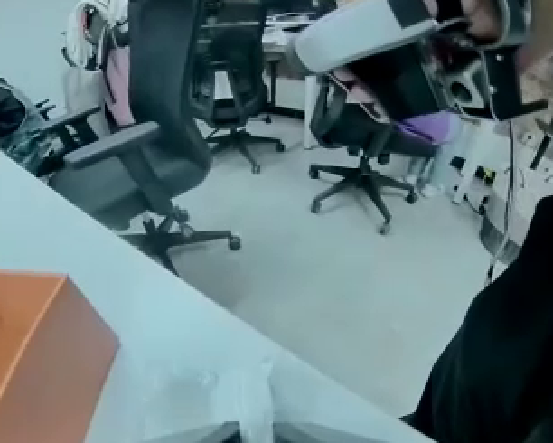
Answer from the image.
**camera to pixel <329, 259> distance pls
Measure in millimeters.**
Close to 1283mm.

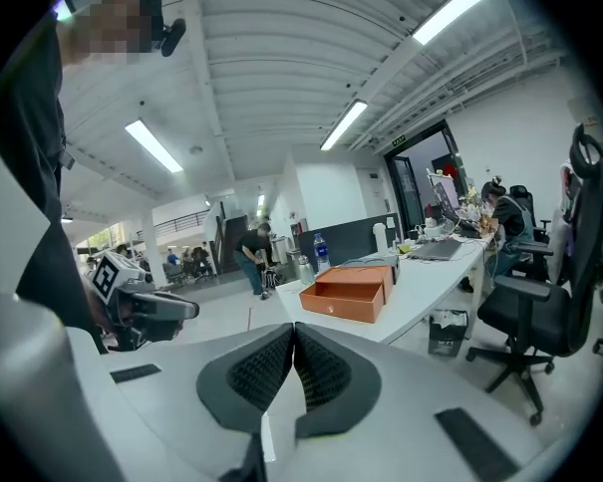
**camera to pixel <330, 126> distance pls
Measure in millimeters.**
Close to 2400mm.

